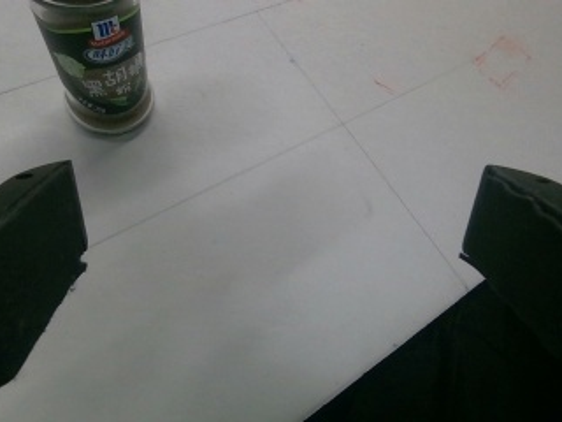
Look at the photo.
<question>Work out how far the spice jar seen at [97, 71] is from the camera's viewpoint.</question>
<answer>It's about 14.1 cm away.</answer>
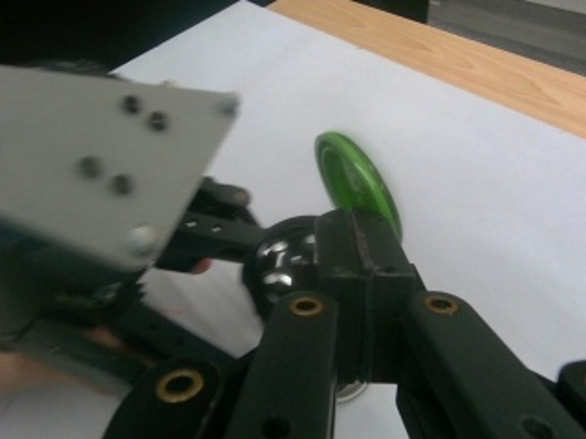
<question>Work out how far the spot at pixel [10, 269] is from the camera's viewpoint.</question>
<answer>It's about 9.4 cm away.</answer>
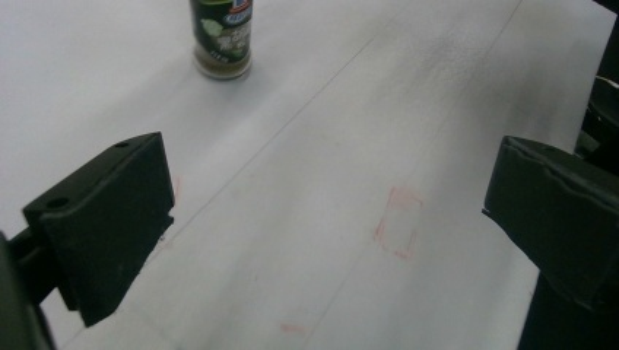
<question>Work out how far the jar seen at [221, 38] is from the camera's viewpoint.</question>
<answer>It's about 19.2 cm away.</answer>
